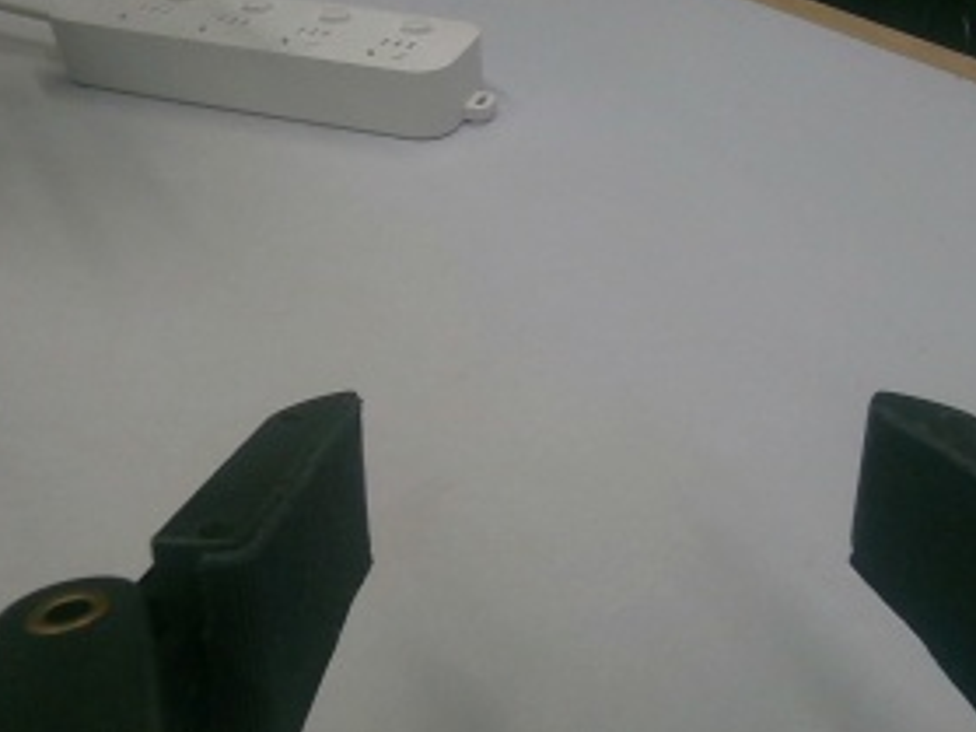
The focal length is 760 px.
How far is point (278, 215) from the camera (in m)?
0.289
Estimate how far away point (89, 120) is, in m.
0.341
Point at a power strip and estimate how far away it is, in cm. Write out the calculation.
Location: (330, 64)
Edge pixels: (55, 27), (481, 86)
Size in the image = sqrt((481 - 55)**2 + (86 - 27)**2) = 430 px
Real size ~ 20.0 cm
Distance from the camera = focal length * real size / size in the image = 760 * 20.0 / 430 = 35.3 cm
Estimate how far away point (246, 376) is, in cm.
22.3
